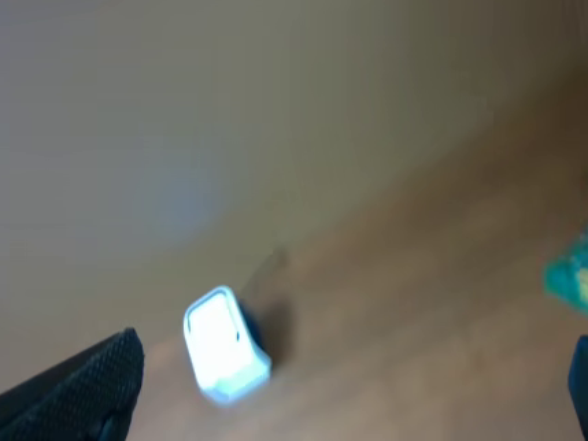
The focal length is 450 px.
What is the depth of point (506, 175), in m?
0.67
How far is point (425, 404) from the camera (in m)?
0.50
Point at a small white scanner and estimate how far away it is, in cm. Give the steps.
Location: (230, 360)
Opposite edges: (196, 303), (246, 393)
Size in the image = sqrt((246 - 196)**2 + (393 - 303)**2) = 103 px
Actual size ~ 14.6 cm
Depth = focal length * actual size / size in the image = 450 * 14.6 / 103 = 63.8 cm
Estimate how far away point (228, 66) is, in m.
0.57
